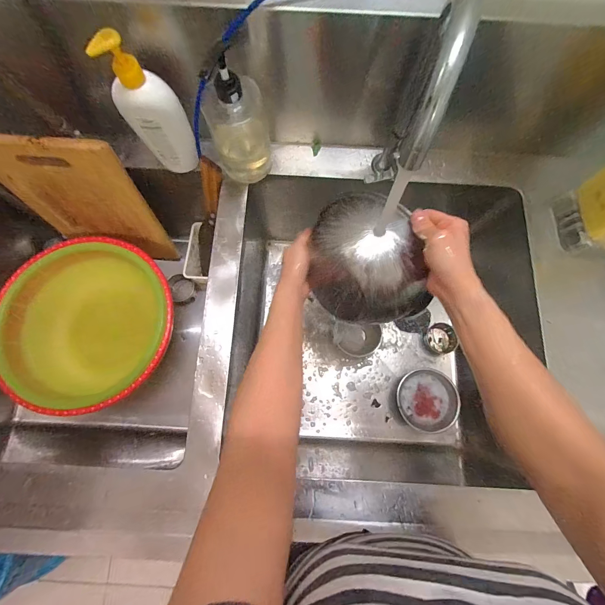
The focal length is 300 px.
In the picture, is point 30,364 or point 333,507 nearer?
point 333,507

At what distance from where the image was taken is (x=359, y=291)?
0.398m

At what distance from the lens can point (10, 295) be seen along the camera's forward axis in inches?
24.76

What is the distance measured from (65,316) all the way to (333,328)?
645mm

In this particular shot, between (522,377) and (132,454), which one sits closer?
(522,377)

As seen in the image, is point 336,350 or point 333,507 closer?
point 333,507

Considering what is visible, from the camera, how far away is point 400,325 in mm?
745

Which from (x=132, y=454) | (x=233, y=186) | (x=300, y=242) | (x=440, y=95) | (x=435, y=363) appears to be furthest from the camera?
(x=435, y=363)

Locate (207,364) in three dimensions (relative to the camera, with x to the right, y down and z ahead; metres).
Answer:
(-0.147, 0.095, 0.463)

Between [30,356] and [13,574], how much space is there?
0.419 m

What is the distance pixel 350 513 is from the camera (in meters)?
0.405

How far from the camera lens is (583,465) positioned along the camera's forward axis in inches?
9.82

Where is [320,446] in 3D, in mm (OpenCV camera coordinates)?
(42, 328, 685)

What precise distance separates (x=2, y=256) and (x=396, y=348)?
37.53 inches

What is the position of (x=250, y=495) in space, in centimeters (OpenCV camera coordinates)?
(-4.3, 15.9, 24.7)

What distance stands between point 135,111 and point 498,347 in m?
0.547

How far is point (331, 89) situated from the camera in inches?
27.70

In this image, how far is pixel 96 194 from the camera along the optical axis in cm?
58.6

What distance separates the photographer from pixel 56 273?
702 millimetres

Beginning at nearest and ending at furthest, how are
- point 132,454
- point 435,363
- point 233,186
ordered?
point 233,186 < point 132,454 < point 435,363

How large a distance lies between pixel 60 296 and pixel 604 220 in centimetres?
107.0

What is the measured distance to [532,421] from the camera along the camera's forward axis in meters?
0.285

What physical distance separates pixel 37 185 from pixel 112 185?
0.172m
